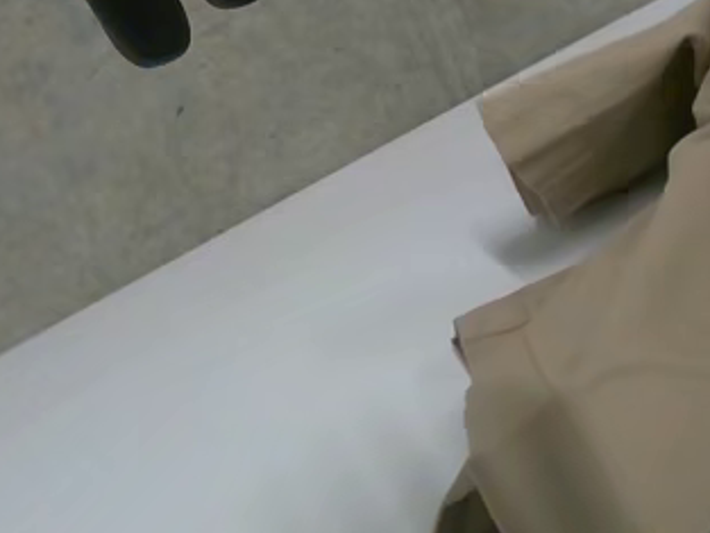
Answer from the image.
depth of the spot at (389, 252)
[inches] Roughly 21.2 inches.
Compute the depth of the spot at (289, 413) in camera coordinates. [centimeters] Roughly 42.9 centimeters.
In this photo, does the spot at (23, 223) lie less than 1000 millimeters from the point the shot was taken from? Yes.
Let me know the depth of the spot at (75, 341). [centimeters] Roughly 66.4 centimeters.
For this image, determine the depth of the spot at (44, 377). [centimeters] Roughly 63.1 centimeters.
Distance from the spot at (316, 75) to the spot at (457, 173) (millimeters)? Roughly 173 millimeters.
